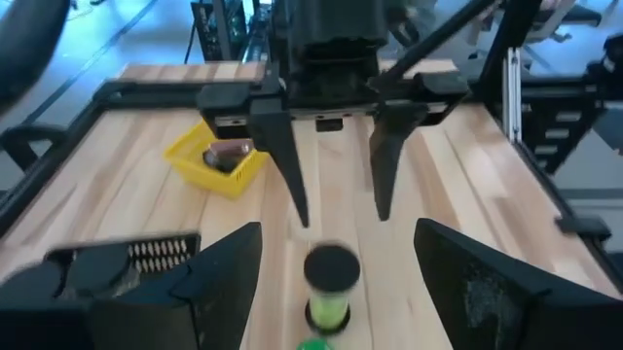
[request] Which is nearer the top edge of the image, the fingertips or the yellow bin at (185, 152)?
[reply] The yellow bin at (185, 152)
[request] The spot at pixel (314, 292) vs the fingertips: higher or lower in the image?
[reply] Lower
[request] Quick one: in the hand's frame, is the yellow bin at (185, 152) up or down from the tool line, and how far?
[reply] Down 6.3 cm
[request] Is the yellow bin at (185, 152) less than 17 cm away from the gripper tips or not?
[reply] No
